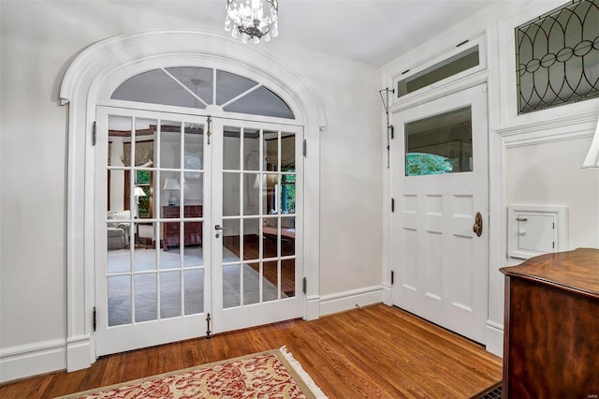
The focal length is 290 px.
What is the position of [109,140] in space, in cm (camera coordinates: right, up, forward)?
(-147, 45, 224)

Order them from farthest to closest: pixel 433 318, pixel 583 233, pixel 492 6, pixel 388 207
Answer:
1. pixel 388 207
2. pixel 433 318
3. pixel 492 6
4. pixel 583 233

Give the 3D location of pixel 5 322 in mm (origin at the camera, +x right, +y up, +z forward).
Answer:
(-1955, -818, 1928)

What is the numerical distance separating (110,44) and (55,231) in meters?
1.43

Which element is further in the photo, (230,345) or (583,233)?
(230,345)

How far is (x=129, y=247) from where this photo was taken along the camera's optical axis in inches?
90.7

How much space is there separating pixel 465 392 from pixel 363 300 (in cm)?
143

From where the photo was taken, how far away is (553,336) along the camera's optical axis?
109cm

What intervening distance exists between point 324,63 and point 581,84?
2.04 metres

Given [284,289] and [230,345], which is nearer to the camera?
[230,345]

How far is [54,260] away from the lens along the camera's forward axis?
2.05m

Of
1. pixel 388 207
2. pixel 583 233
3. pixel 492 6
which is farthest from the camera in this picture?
pixel 388 207

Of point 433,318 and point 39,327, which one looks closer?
point 39,327

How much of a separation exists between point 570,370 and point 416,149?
2.26m

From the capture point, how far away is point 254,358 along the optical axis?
216 centimetres

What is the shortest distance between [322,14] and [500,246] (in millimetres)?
2307

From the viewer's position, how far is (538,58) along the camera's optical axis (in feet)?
6.69

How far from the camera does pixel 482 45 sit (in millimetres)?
2344

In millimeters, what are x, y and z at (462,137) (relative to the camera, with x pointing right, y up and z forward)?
(1429, 545, 2539)

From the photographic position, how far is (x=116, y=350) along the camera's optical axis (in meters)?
2.23

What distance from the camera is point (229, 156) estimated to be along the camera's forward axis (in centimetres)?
262

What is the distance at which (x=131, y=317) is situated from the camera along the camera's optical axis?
2293 mm

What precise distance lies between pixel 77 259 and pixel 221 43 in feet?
6.76
